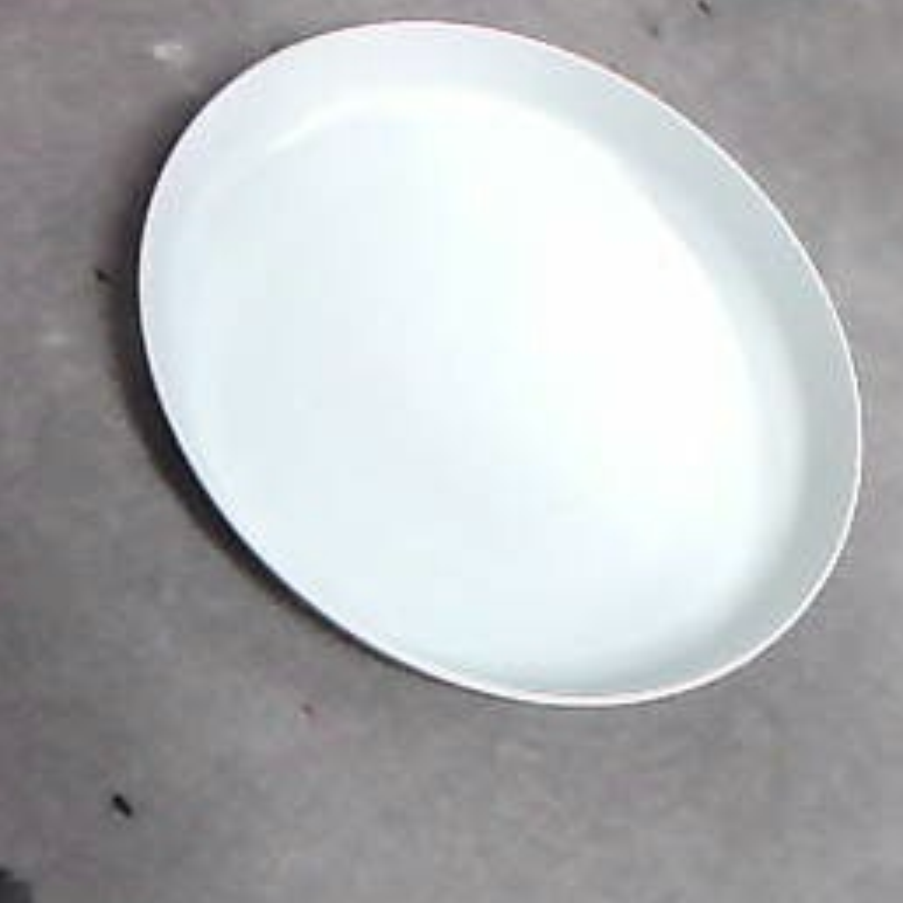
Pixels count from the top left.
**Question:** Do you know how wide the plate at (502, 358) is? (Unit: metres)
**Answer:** 0.188

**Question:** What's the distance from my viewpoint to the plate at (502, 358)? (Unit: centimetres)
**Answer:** 39.9

